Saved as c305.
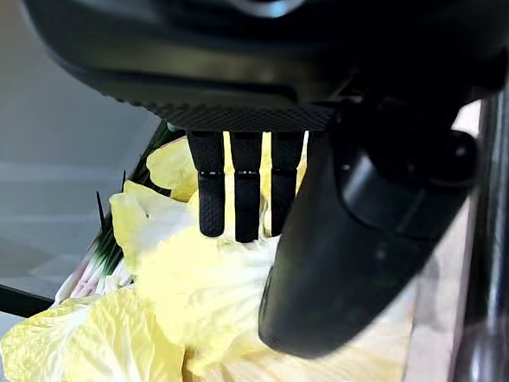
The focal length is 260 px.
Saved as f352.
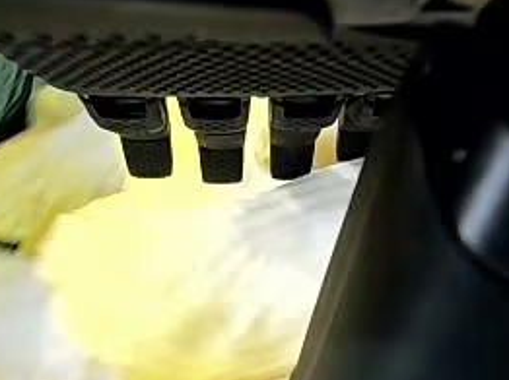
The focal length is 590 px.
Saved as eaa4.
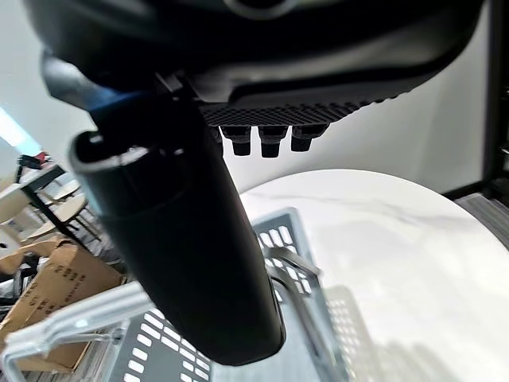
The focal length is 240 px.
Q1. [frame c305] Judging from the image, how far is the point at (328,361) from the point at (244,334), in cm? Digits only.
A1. 4.8

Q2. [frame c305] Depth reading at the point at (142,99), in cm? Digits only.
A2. 6.4

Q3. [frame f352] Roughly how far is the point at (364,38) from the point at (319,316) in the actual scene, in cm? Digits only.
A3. 3.8

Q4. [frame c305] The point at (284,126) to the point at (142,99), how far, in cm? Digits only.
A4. 3.9

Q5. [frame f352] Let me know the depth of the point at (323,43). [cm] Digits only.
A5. 6.6

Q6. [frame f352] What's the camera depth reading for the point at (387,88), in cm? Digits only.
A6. 8.1

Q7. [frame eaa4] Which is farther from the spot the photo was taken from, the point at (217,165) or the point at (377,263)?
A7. point at (377,263)

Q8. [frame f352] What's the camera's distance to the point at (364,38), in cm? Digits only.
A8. 6.5

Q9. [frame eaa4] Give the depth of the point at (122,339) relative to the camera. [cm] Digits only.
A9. 28.6

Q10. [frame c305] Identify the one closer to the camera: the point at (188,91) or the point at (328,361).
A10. point at (188,91)

